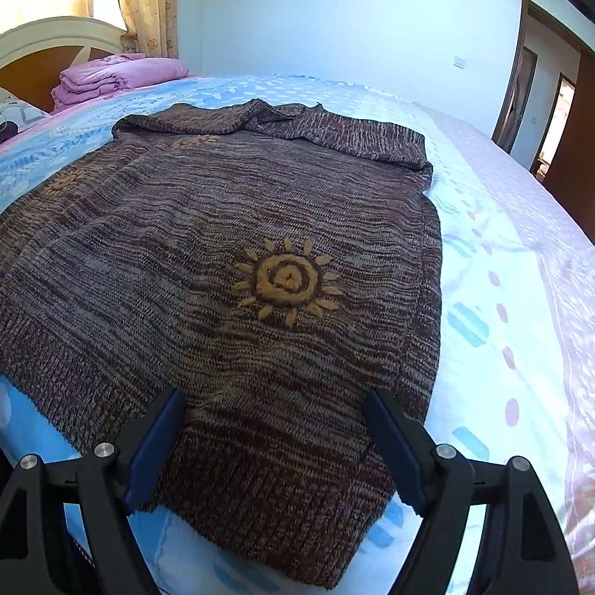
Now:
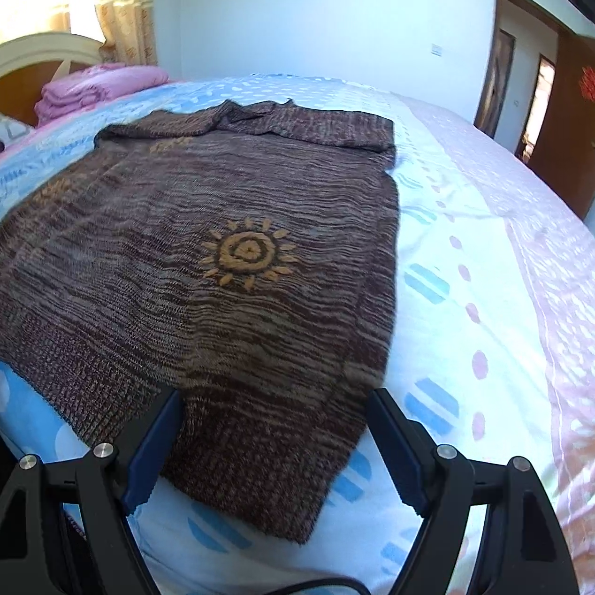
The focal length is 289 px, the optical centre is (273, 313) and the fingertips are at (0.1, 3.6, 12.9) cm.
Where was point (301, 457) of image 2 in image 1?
[336, 508]
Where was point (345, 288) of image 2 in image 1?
[391, 329]
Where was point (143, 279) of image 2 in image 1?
[167, 301]
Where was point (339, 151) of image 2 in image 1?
[374, 166]
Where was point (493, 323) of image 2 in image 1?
[526, 368]
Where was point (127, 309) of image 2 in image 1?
[148, 337]
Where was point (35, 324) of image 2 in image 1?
[41, 337]
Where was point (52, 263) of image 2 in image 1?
[61, 268]
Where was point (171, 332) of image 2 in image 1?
[198, 370]
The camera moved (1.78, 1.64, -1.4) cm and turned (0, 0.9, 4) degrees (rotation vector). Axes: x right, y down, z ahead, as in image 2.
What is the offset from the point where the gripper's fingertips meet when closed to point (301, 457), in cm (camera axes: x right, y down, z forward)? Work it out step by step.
In image 1: (336, 508)
Lens distortion: too large to triangulate
Estimated depth: about 10.6 cm
Right of the camera: about 1.1 cm
Down from the camera: about 5.8 cm
From the fingertips = (right, down, depth) - fingertips = (1.1, 5.8, 10.6) - (0.1, 3.6, 12.9) = (1.0, 2.2, -2.3) cm
Between the fingers? maybe
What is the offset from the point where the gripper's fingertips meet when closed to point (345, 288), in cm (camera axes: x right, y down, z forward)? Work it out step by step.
In image 1: (391, 329)
Lens distortion: too large to triangulate
Estimated depth: about 14.7 cm
Right of the camera = (x - centre x) * depth / focal length = (345 - 273) * 14.7 / 289 = 3.7 cm
Down from the camera = (y - centre y) * depth / focal length = (288 - 313) * 14.7 / 289 = -1.3 cm
From the fingertips = (right, down, depth) - fingertips = (3.7, -1.3, 14.7) - (0.1, 3.6, 12.9) = (3.6, -4.9, 1.8) cm
Between the fingers? no
